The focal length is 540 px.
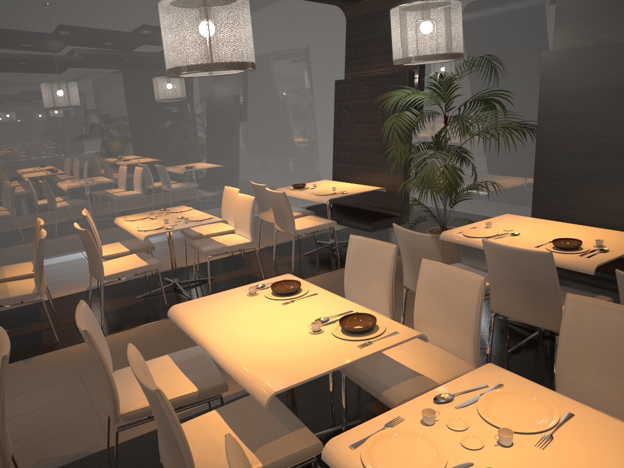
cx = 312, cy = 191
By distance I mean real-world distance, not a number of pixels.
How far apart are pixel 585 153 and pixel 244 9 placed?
2819 millimetres

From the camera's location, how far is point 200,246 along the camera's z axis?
16.8ft

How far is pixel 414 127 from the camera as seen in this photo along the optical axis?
4802 millimetres

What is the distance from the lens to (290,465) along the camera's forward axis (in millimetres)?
1988

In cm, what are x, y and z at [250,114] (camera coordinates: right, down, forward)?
(-93, -116, 815)

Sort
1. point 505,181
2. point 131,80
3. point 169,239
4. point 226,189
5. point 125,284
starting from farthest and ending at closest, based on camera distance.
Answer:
point 131,80
point 505,181
point 226,189
point 125,284
point 169,239

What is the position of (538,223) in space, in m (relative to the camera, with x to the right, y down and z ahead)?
(1.63, 0.23, 3.88)

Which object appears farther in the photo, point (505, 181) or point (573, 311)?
point (505, 181)

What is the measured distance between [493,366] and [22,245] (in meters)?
6.34

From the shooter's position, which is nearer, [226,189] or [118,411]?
[118,411]

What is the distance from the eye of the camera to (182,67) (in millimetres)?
3556

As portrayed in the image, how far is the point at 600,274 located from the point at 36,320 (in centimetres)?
468

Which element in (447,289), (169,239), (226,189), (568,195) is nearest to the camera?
(447,289)

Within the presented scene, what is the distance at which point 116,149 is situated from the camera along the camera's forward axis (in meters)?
7.16

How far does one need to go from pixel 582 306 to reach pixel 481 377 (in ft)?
1.89

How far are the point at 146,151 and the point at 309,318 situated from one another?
5.44m

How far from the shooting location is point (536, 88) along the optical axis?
20.0 feet

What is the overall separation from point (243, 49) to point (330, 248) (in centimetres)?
325

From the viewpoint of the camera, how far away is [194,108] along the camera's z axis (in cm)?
767

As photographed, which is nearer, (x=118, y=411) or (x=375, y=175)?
(x=118, y=411)

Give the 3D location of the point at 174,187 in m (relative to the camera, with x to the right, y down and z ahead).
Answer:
(-1.95, -0.05, 7.63)

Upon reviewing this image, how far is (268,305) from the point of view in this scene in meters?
2.77

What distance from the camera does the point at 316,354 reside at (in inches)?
86.1
